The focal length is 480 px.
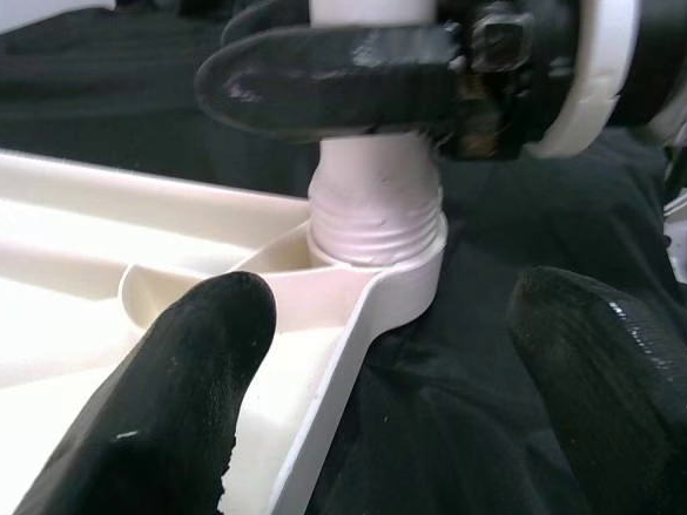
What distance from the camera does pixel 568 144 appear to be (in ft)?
0.42

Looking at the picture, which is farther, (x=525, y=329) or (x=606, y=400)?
(x=525, y=329)

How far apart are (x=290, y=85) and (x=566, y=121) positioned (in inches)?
2.76

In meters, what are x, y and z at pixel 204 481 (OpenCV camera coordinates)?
(-0.019, 0.032, 0.066)

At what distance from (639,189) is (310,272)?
231 millimetres

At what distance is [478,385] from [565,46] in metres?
0.13

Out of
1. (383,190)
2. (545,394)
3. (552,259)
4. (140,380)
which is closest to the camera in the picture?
(140,380)

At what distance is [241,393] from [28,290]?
18.4cm

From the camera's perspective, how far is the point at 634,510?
0.203 ft

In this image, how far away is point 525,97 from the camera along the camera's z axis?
0.12 meters

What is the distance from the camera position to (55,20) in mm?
555

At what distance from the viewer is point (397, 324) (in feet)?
0.67

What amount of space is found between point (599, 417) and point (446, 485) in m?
0.11

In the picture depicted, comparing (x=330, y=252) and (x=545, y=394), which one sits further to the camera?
(x=330, y=252)

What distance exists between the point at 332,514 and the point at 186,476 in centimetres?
11.7

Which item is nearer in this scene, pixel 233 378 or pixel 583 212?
pixel 233 378

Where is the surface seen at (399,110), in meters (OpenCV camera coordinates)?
(0.013, -0.033, 0.106)

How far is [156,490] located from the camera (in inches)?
2.27

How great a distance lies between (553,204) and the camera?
28.6cm

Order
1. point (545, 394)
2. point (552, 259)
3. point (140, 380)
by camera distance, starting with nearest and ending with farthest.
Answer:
point (140, 380), point (545, 394), point (552, 259)

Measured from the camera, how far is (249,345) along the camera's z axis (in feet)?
0.29

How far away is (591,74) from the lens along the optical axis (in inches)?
4.29

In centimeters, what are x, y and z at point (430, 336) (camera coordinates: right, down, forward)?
(3.9, 3.6, 21.3)
